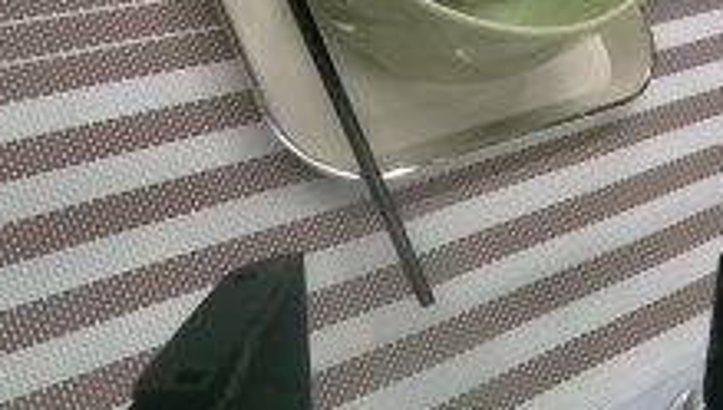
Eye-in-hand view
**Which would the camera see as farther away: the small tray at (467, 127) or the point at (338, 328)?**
I'd go with the small tray at (467, 127).

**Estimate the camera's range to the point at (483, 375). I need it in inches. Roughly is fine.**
9 in from the camera.

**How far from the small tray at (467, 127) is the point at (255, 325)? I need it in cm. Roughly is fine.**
Around 17 cm, point to point.

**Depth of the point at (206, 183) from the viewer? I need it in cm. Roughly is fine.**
The point at (206, 183) sits about 22 cm away.

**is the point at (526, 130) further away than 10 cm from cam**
Yes

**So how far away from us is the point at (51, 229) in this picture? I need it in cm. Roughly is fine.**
20 cm.

